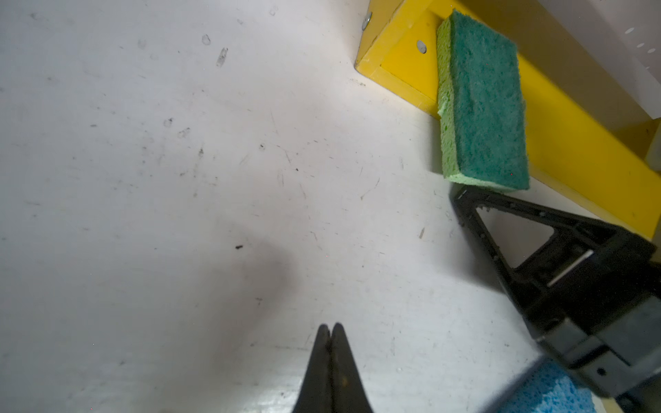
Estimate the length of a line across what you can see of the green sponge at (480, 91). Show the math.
Real size ~ 11.7 cm
Edge pixels: (476, 21), (486, 186)
Apparent size = sqrt((486 - 476)**2 + (186 - 21)**2) = 165 px
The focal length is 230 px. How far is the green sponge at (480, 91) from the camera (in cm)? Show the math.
Distance = focal length * real size / apparent size = 230 * 11.7 / 165 = 16.3 cm
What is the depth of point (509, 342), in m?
0.179
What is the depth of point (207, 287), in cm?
10.6
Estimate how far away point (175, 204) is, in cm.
10.6
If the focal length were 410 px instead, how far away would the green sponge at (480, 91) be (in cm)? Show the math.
Distance = focal length * real size / apparent size = 410 * 11.7 / 165 = 29.1 cm
